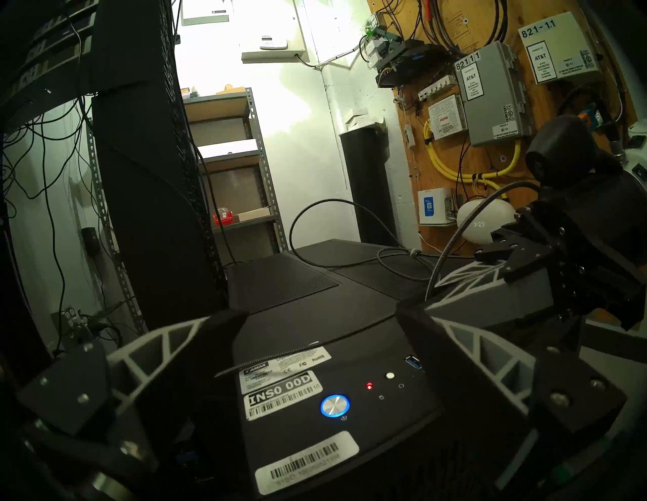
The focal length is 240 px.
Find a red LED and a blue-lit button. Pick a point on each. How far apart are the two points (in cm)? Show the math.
Red LED: pixel (369, 386), depth ≈ 14.8 cm
Blue-lit button: pixel (335, 405), depth ≈ 13.8 cm
Difference across the image ≈ 2.3 cm
Depth difference = 14.8 - 13.8 = 1.0 cm
Distance = sqrt(difference across the image^2 + depth difference^2) = sqrt(2.3^2 + 1.0^2) = 2.5 cm
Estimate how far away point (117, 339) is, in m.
1.183
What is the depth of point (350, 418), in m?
0.126
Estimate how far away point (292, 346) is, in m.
0.213
